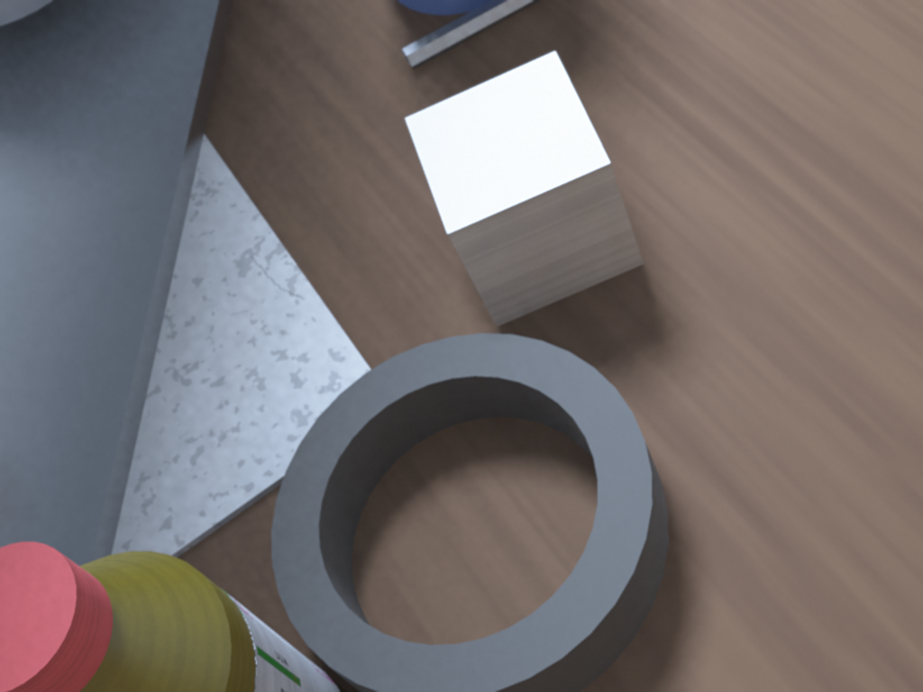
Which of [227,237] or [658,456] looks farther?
[227,237]

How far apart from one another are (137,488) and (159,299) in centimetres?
6.8

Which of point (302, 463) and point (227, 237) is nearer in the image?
point (302, 463)

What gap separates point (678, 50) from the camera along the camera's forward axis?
42.7 centimetres

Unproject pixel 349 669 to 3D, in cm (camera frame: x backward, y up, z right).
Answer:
(-32.0, -8.0, -2.8)

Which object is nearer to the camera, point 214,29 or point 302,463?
point 302,463

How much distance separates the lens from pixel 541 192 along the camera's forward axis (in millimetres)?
350

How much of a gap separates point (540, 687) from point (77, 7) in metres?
0.350

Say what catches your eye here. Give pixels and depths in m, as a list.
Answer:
- cube (525, 189): 0.352 m

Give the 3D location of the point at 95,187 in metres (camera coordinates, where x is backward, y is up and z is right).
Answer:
(-0.461, 0.057, -0.131)

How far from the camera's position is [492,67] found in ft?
1.473

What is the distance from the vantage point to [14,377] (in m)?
0.425

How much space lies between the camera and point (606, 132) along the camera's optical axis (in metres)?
0.418

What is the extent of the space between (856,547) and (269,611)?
0.160 meters

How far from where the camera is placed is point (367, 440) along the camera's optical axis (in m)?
0.361

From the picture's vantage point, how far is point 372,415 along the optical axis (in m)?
0.357

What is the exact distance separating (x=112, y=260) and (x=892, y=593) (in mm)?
271

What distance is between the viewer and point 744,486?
0.339 m
